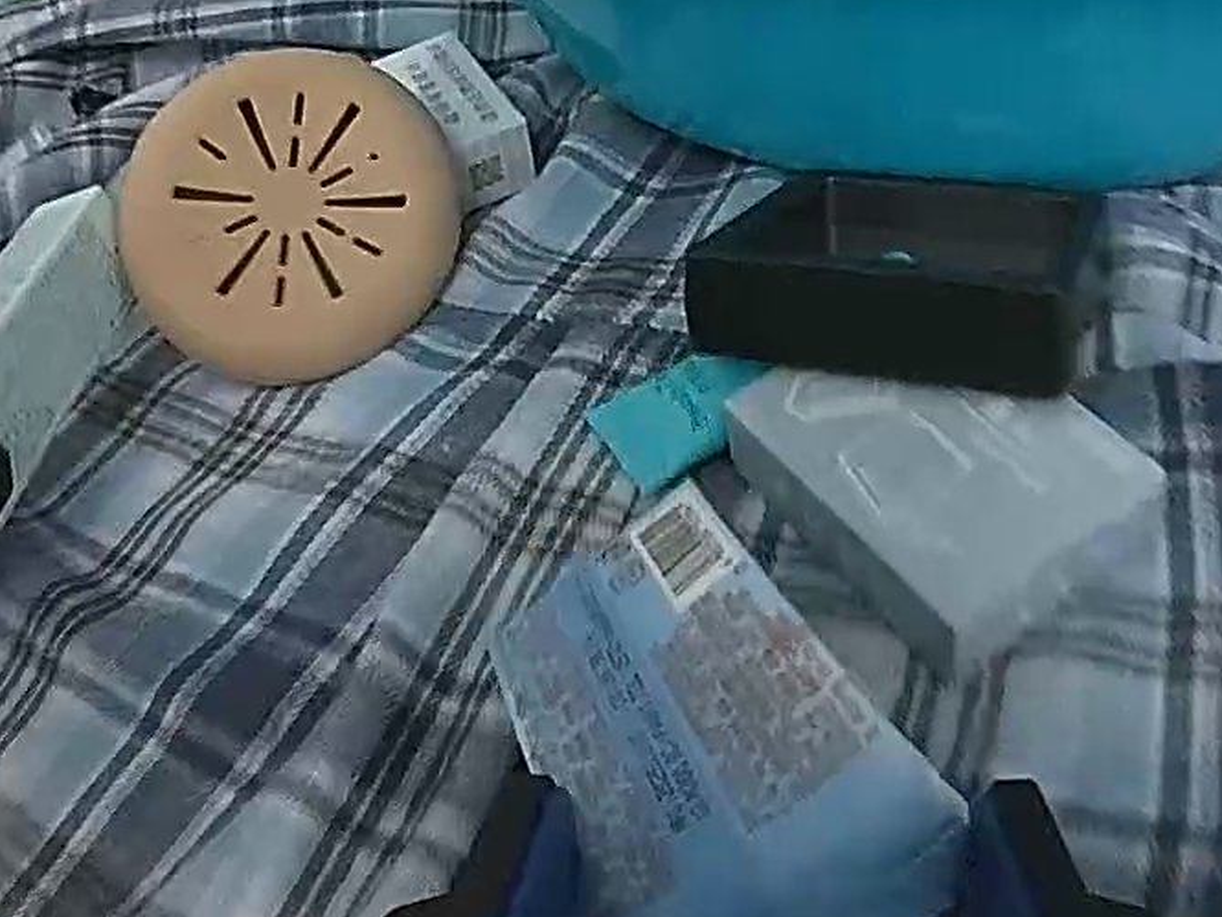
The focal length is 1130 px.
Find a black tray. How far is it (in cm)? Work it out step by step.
Position in the image: (892, 289)
Endpoints: (690, 253), (1095, 301)
Apparent size = √((1095 − 690)² + (301 − 253)²) = 408 px
Physical size ≈ 7.0 cm
Depth = focal length × physical size ÷ apparent size = 1130 × 7.0 ÷ 408 = 19.4 cm
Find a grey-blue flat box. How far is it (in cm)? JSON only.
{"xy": [947, 493], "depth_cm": 17.9}
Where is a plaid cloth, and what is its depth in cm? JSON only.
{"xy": [120, 682], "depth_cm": 19.3}
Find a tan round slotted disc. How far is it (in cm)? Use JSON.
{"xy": [289, 239], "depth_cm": 23.8}
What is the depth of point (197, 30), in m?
0.32
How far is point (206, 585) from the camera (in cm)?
20.8
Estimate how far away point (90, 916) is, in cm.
16.0
